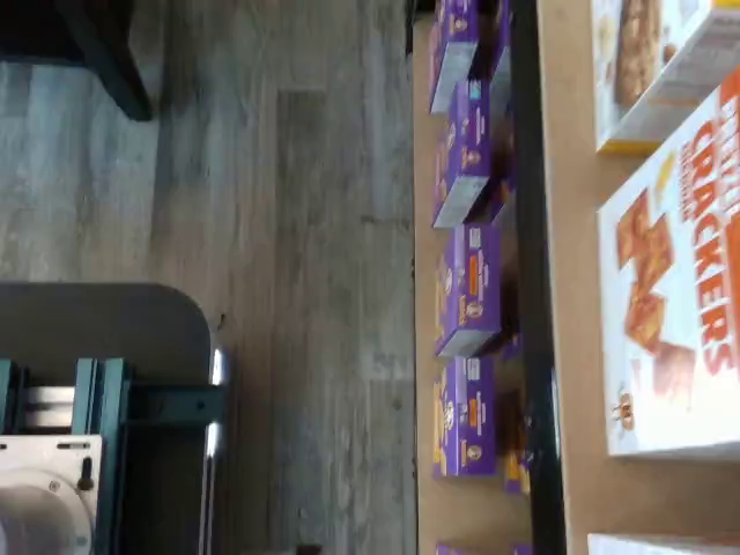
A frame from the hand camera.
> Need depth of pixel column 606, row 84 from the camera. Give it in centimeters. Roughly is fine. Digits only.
40
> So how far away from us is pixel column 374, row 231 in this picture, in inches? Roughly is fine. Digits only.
45
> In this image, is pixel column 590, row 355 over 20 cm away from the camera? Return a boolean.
True
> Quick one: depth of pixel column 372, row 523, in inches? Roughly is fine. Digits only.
40
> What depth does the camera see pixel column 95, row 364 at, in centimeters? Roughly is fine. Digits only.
68
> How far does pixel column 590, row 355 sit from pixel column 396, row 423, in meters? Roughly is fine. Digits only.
0.70
